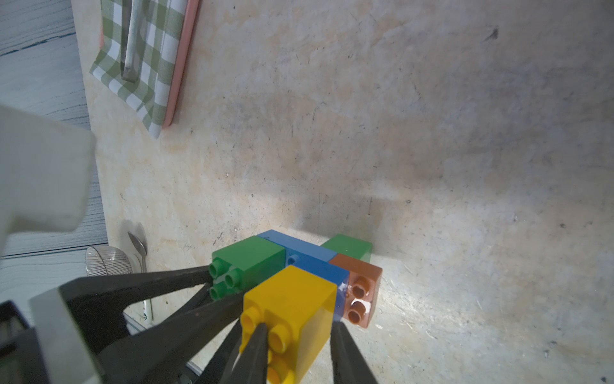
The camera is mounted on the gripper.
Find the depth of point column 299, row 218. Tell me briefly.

The camera depth at point column 299, row 218 is 21.6 centimetres.

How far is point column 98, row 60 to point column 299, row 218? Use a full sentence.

Measured point to point, point column 98, row 60 and point column 299, row 218 are 44.2 centimetres apart.

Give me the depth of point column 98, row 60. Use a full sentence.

Looking through the camera, point column 98, row 60 is about 36.3 centimetres away.

